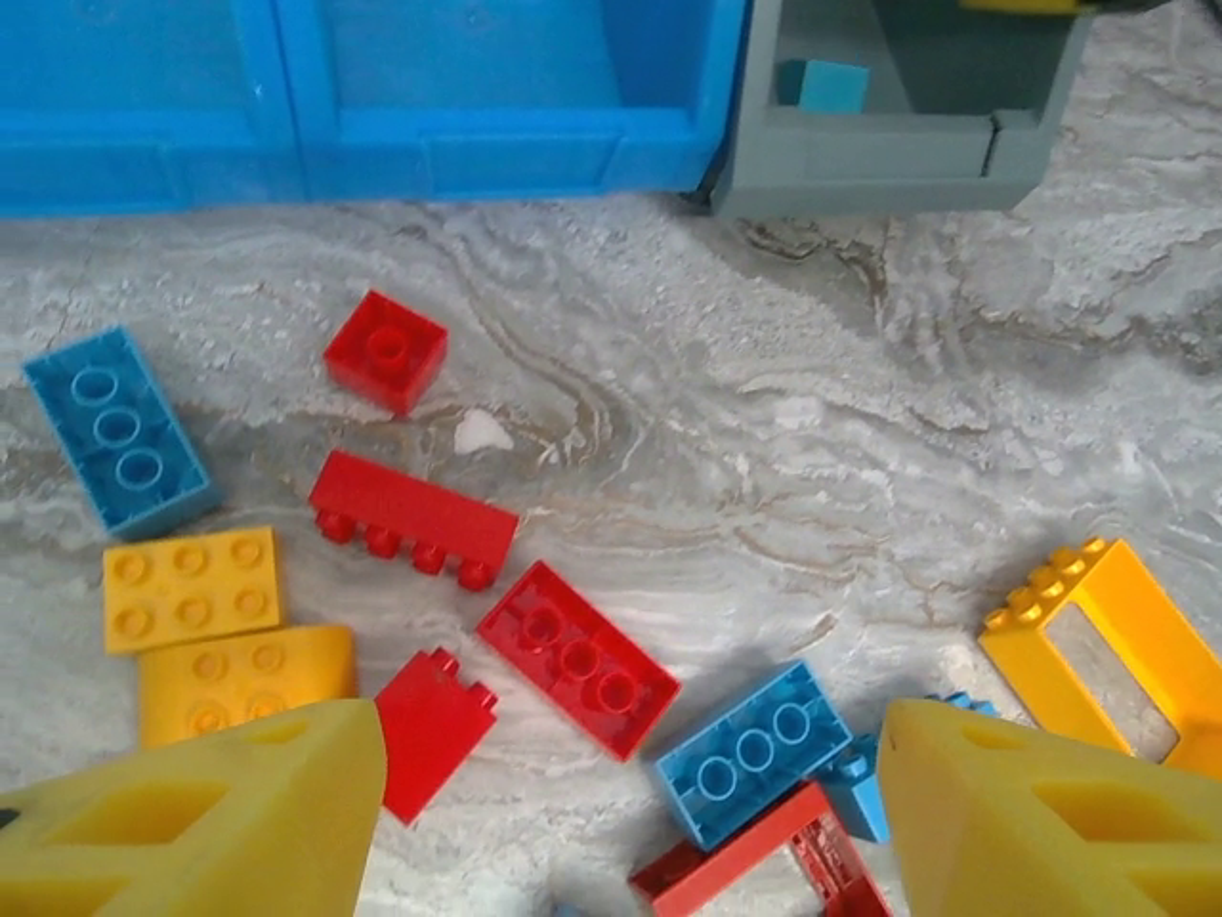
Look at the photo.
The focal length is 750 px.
The light blue brick @ (x=138, y=467): how long? A rough figure will do. Spell it out.
Sixty-seven millimetres

How far off is the bright blue rectangular plastic bin @ (x=625, y=85) from whoever took this picture? A rough figure will do. Spell it out.
Three hundred forty-two millimetres

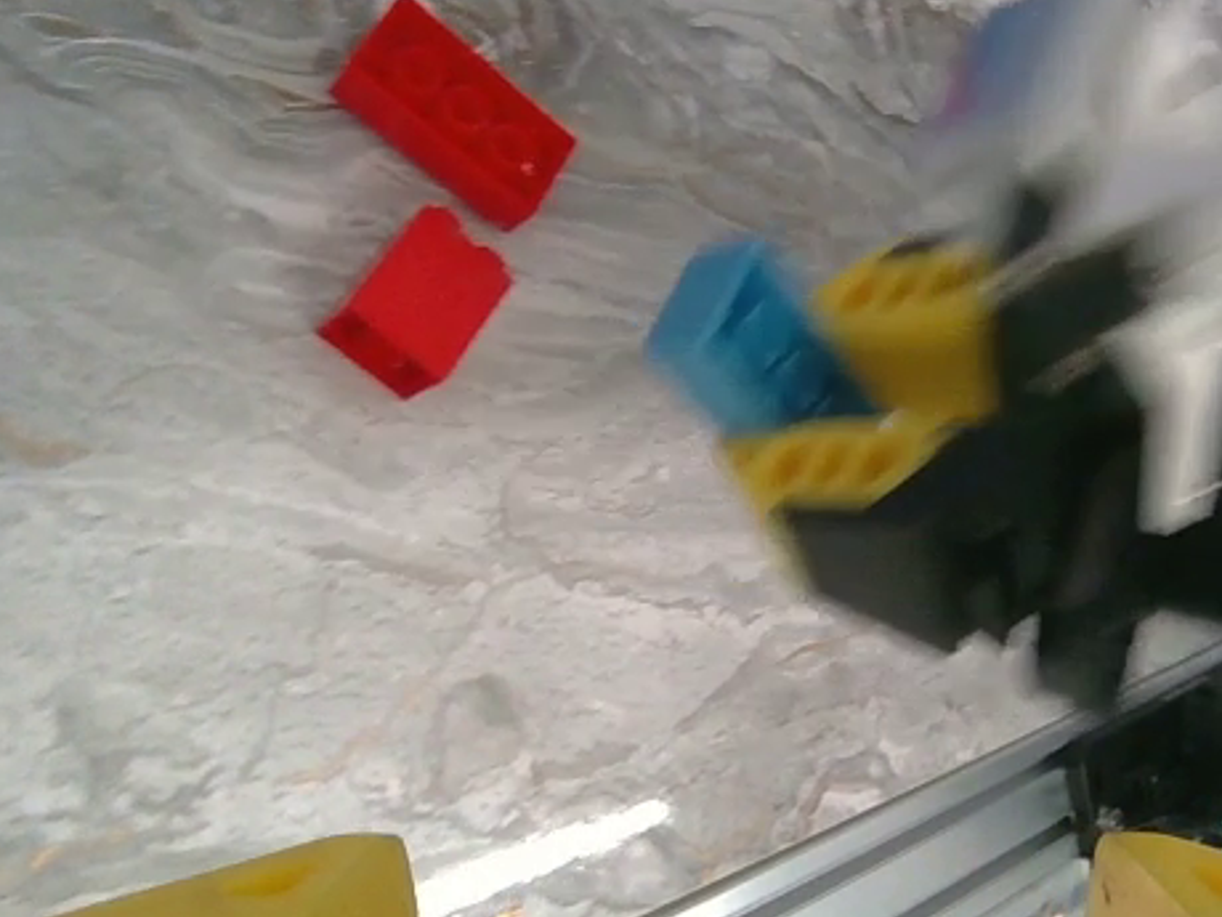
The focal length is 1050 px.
How far off is the red lego @ (x=413, y=83) from whoever took this picture? A rough figure will do. Spell it out.
Two hundred ninety millimetres

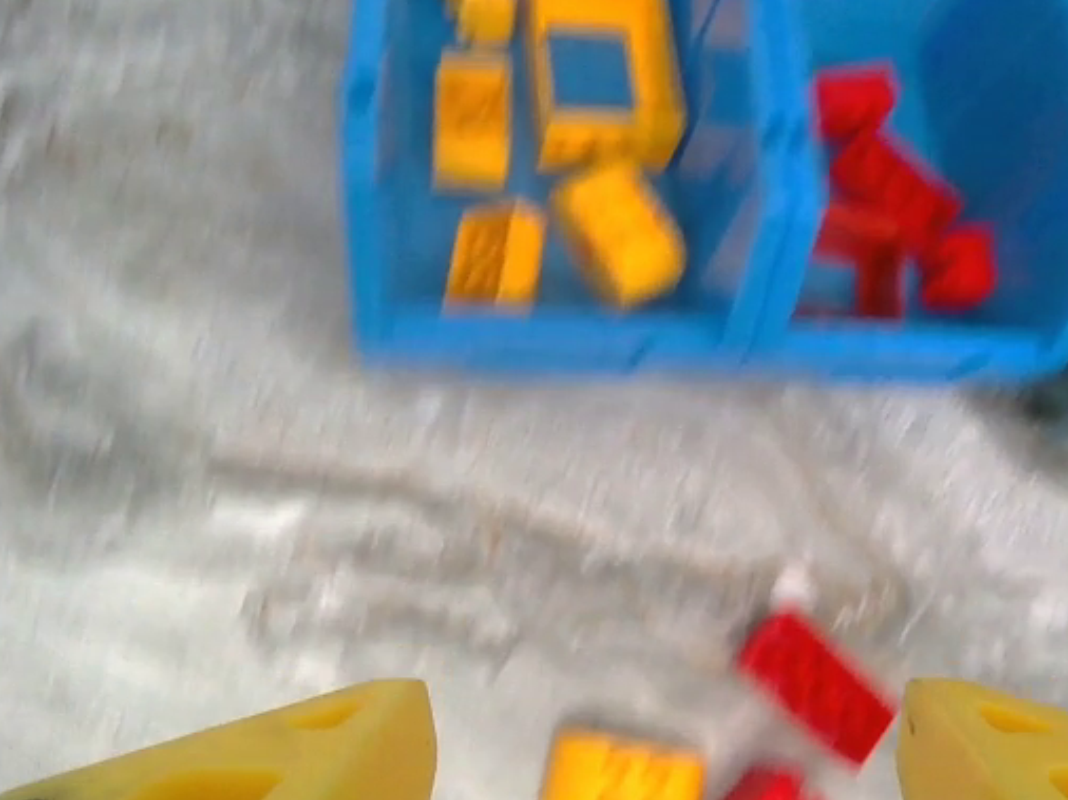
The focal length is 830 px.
How far off is the yellow brick @ (x=471, y=100) from whoever took this picture? A rough figure will do. Spell it out.
Three hundred sixty-eight millimetres

